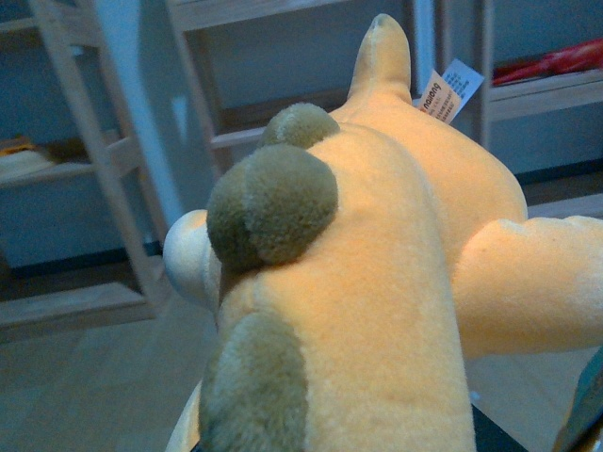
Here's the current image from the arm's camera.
1. Guess how far point [98, 128] is from the lens.
A. 165.9 centimeters B. 89.1 centimeters
B
2. At what distance from the camera does point [468, 228] appear?
A. 3.6 centimeters B. 20.6 centimeters C. 11.5 centimeters D. 6.5 centimeters
C
3. How far into the scene is point [111, 297], counting from the camera?
A. 107.8 centimeters B. 60.3 centimeters
A
4. How far does point [138, 381] lie from the point of view of this shot?
A. 56.3 centimeters B. 84.2 centimeters
B
5. Point [314, 210] is less than 3 centimeters from camera, true?
A. Yes B. No
B
